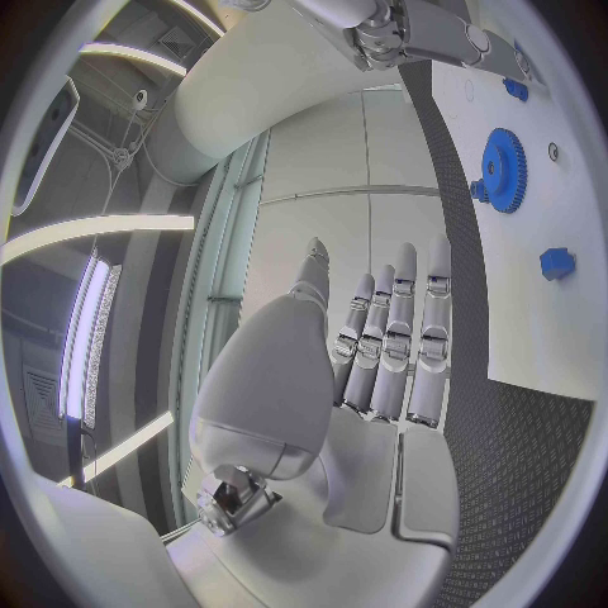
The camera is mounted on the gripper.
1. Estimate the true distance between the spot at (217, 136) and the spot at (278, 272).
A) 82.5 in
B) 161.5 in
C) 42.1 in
C) 42.1 in
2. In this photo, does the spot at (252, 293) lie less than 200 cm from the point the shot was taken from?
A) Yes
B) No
A) Yes
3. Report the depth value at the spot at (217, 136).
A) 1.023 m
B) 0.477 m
A) 1.023 m
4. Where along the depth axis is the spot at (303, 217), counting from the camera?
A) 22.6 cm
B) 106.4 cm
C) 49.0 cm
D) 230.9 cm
B) 106.4 cm
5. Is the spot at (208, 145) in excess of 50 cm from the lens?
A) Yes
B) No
A) Yes
